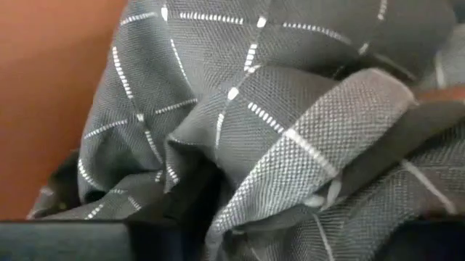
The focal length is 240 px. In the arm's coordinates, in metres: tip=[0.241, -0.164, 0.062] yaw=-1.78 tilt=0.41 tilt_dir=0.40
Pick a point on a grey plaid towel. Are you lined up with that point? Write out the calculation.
Grey plaid towel: pixel (290, 130)
Spot straight below the gripper: (256, 173)
Gap right in the image ~ 0.016 m
Gap up in the image ~ 0.021 m
Image right, in the arm's axes = (cos(yaw), sin(yaw)) = (cos(-1.78), sin(-1.78)) = (-0.208, -0.978)
Image up, in the arm's axes = (-sin(yaw), cos(yaw)) = (0.978, -0.208)
Move = gap right * image right + gap up * image up = 0.016 * (-0.208, -0.978) + 0.021 * (0.978, -0.208) = (0.017, -0.020) m
Goal = tip + move = (0.241, -0.164) + (0.017, -0.020) = (0.258, -0.184) m
Length of the move = sqrt(0.017**2 + (-0.020)**2) = 0.026 m
Lined up (within 0.02 m)? 0.026 >= 0.02, so no
